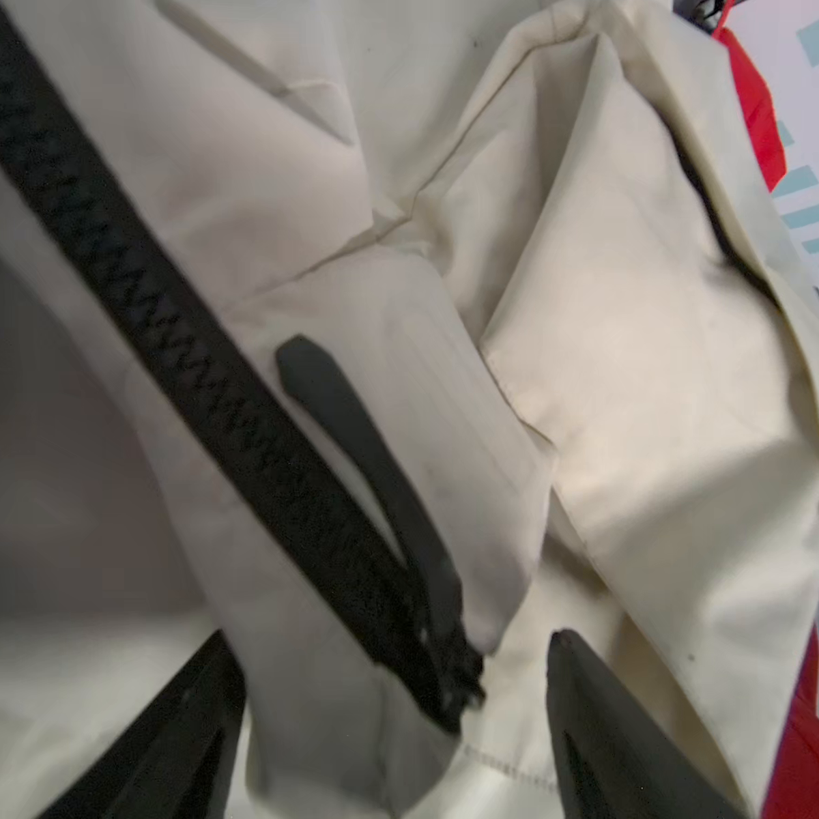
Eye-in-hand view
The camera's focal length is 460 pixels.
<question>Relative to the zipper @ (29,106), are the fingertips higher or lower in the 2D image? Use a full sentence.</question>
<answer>The fingertips are lower in the 2D image.</answer>
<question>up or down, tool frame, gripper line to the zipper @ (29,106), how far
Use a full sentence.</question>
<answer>Viewed through the wrist-mounted camera, the zipper @ (29,106) is displaced vertically from the gripper's boresight by 0.093 m up.</answer>
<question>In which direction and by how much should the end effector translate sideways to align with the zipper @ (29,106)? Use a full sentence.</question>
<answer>With respect to the gripper tips, the lateral displacement of the zipper @ (29,106) is 0.049 m to the left.</answer>
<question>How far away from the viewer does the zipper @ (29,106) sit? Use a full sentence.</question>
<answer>Seen from the camera, the zipper @ (29,106) lies at a depth of 0.061 m.</answer>
